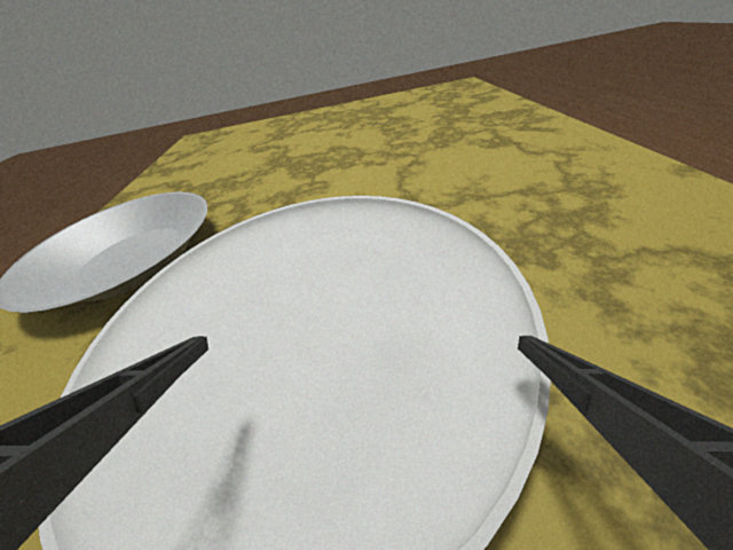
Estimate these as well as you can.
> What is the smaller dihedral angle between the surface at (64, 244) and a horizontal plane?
approx. 36 deg
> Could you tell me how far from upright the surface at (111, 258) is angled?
approx. 90 deg
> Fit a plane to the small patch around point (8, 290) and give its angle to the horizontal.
approx. 36 deg
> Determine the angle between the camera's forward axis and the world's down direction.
approx. 47 deg
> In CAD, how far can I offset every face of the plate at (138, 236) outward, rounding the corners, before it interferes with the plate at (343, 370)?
approx. 0.007 meters
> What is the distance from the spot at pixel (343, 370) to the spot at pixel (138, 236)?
approx. 0.250 meters
